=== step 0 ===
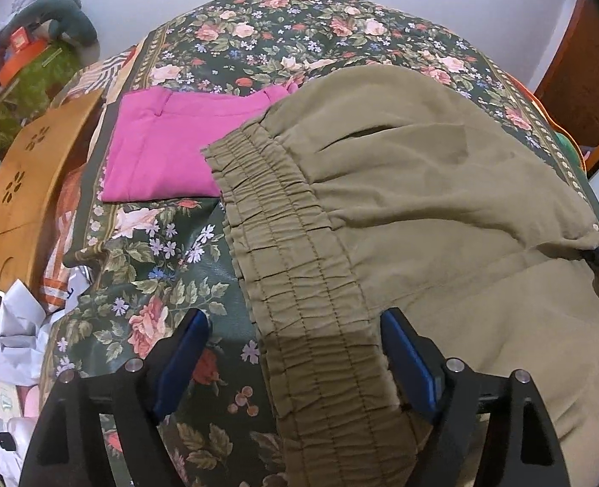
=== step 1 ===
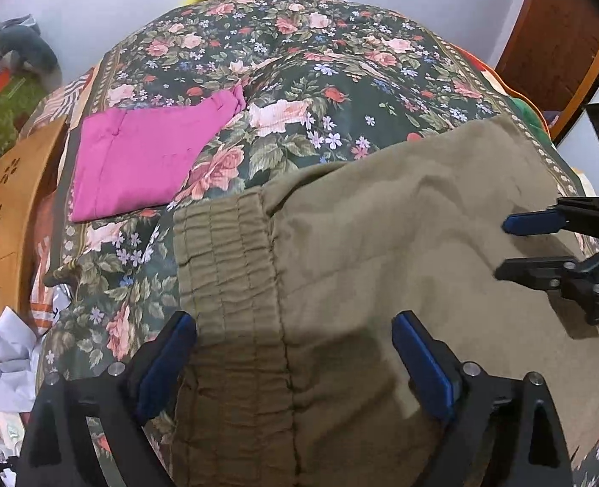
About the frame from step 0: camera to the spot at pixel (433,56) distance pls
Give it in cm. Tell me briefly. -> The spot at pixel (433,56) sits 35.0cm from the camera.
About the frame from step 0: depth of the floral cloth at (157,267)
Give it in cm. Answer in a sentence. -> Measured from the camera, the floral cloth at (157,267) is 21.5cm away.
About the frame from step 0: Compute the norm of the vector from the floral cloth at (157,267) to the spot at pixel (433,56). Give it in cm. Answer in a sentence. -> The estimated distance from the spot at pixel (433,56) to the floral cloth at (157,267) is 55.9cm.
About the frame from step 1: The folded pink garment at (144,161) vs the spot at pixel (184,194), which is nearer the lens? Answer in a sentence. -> Between the folded pink garment at (144,161) and the spot at pixel (184,194), the lens is nearest to the spot at pixel (184,194).
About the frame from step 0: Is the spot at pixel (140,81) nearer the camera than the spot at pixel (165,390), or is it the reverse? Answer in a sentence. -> Of the spot at pixel (165,390) and the spot at pixel (140,81), the one nearer the lens is the spot at pixel (165,390).
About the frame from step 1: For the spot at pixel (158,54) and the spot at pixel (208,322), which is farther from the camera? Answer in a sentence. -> Of the two, the spot at pixel (158,54) and the spot at pixel (208,322), the farther is the spot at pixel (158,54).
